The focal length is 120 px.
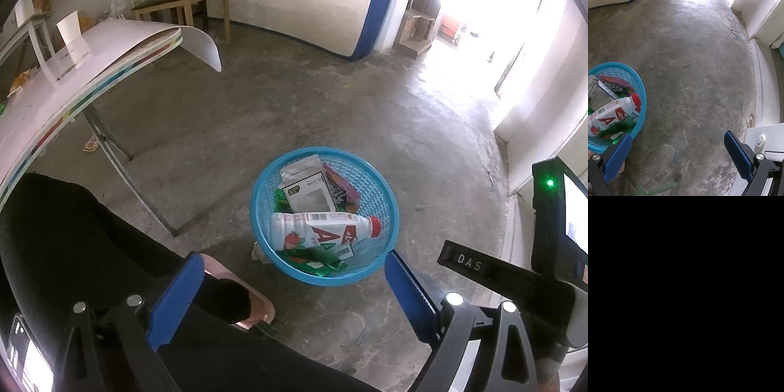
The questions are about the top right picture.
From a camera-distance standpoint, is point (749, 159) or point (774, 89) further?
point (774, 89)

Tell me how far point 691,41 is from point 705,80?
0.778 feet

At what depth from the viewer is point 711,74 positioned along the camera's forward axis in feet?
1.721

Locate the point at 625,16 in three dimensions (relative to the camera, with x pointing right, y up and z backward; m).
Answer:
(-0.414, 0.590, -0.583)

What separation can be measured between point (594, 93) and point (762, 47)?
36.21 inches

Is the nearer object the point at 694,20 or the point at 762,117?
the point at 762,117

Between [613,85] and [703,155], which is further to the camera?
[703,155]

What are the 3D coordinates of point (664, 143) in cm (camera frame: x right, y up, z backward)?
(-8.1, -17.4, -40.9)

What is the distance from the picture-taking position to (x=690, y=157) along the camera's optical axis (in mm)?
408

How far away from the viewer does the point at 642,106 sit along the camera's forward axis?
0.848 feet

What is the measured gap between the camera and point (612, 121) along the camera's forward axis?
0.814ft

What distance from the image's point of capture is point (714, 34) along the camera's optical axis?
24.18 inches

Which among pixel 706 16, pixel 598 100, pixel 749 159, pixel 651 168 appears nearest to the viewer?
pixel 749 159

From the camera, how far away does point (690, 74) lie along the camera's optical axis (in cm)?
50.8

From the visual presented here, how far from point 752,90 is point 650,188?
66.0cm

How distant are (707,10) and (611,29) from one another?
70.6 centimetres

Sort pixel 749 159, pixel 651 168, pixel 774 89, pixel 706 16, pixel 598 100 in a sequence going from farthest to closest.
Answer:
pixel 706 16
pixel 774 89
pixel 651 168
pixel 598 100
pixel 749 159

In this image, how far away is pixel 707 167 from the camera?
40.5cm

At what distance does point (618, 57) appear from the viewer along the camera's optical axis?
0.481m

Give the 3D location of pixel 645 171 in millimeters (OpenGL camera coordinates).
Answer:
(-154, -287, -364)

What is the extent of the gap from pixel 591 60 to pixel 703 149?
0.714 metres

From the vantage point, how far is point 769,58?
580mm

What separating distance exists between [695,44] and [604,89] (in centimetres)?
48.4
